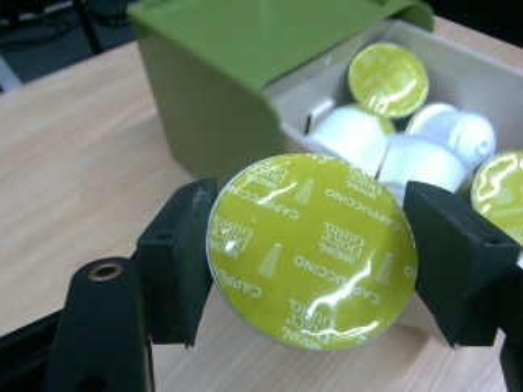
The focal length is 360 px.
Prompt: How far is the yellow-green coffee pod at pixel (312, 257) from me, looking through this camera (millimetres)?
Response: The camera is 81 mm from the yellow-green coffee pod at pixel (312, 257).

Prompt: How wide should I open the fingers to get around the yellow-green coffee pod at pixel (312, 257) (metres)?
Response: I'd estimate 0.050 m.

